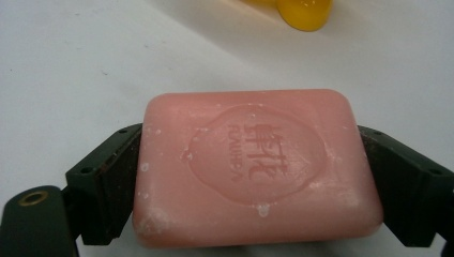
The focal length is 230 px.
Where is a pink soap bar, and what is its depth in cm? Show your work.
Location: (254, 175)
Opposite edges: (253, 92), (258, 242)
Apparent span = √((258 − 253)² + (242 − 92)²) = 150 px
Real span ≈ 4.7 cm
Depth = focal length × real span / apparent span = 230 × 4.7 / 150 = 7.2 cm
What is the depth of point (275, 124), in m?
0.07
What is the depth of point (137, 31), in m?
0.14
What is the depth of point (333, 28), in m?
0.14
